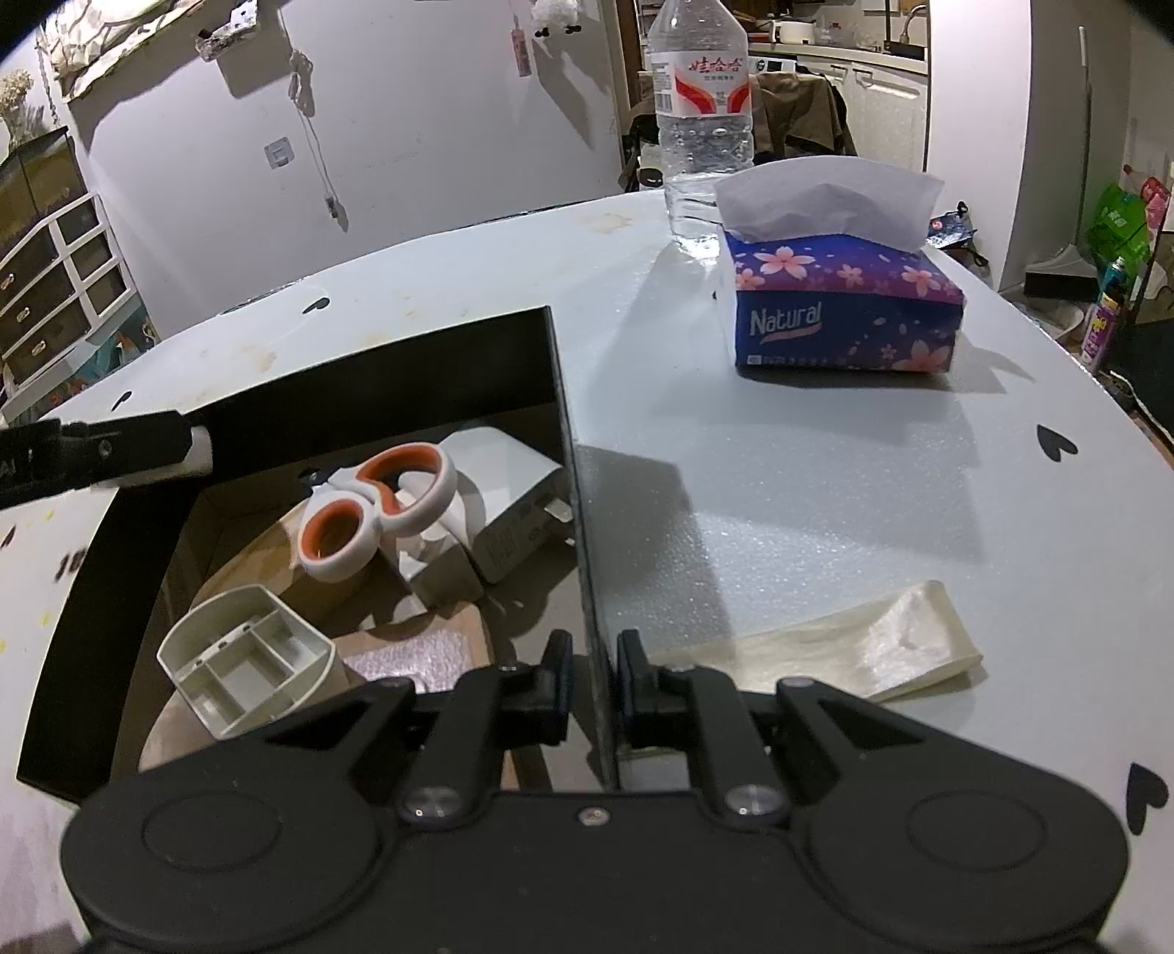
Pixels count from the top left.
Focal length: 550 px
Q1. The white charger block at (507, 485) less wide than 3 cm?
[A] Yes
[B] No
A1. [B]

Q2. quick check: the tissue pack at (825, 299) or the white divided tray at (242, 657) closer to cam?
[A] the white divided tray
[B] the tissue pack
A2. [A]

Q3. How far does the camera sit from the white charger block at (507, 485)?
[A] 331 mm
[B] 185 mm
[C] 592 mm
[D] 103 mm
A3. [B]

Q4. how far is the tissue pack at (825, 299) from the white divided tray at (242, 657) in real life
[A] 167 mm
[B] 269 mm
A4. [B]

